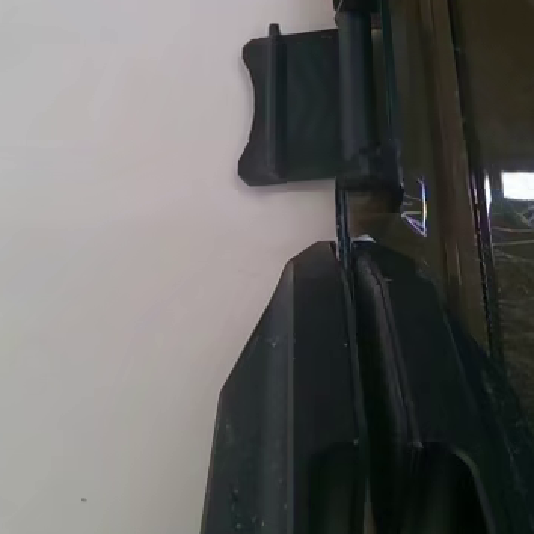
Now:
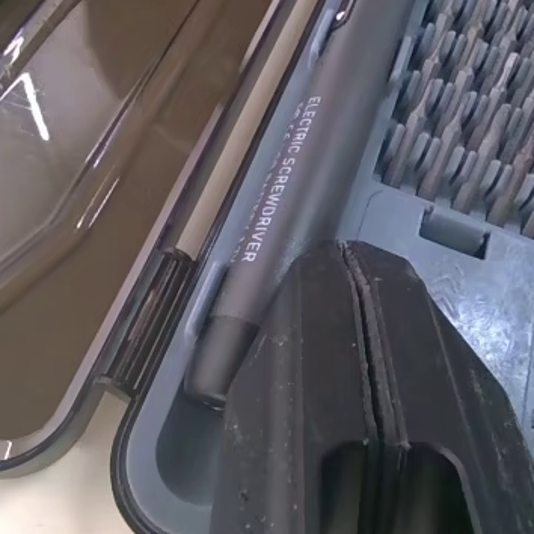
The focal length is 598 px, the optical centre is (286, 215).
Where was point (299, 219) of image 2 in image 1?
out of view
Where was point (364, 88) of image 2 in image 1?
out of view
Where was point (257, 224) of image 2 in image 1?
out of view
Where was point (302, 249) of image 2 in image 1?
moved
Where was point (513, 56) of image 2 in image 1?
out of view
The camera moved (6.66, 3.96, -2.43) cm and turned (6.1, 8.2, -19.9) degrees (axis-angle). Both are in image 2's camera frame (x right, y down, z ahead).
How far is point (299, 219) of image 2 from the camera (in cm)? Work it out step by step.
In image 1: out of view, so can't triangulate
Depth ≈ 11.9 cm
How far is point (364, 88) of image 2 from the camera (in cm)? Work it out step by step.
In image 1: out of view, so can't triangulate
Depth ≈ 14.1 cm
